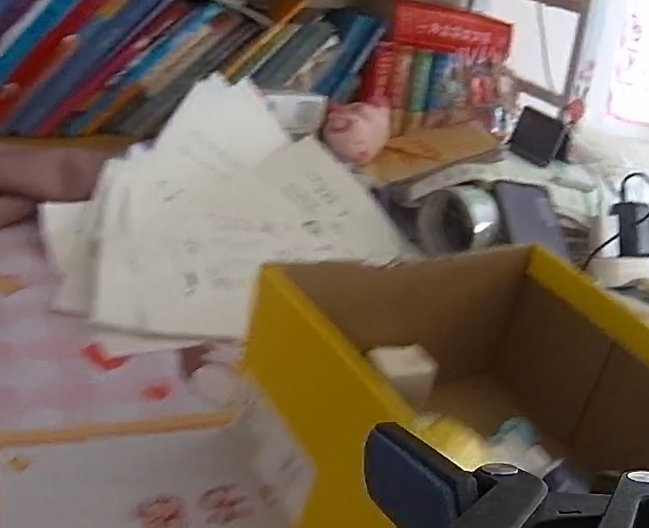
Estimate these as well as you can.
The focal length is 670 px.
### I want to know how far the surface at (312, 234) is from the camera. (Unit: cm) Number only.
69.3

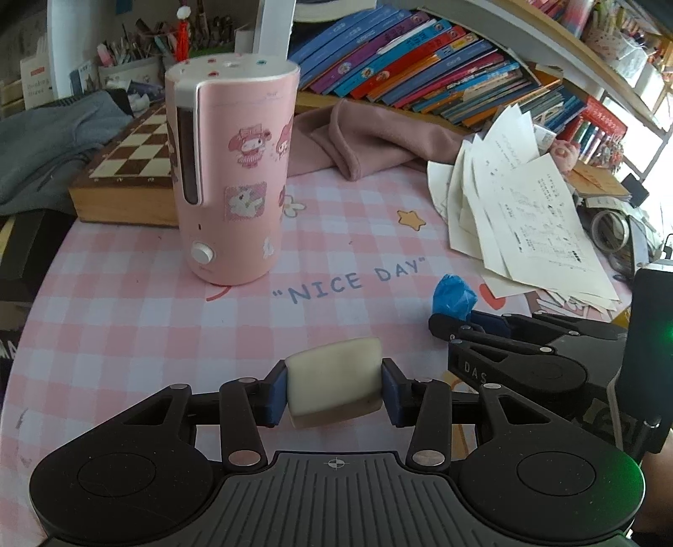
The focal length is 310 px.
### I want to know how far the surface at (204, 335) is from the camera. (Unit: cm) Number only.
21.6

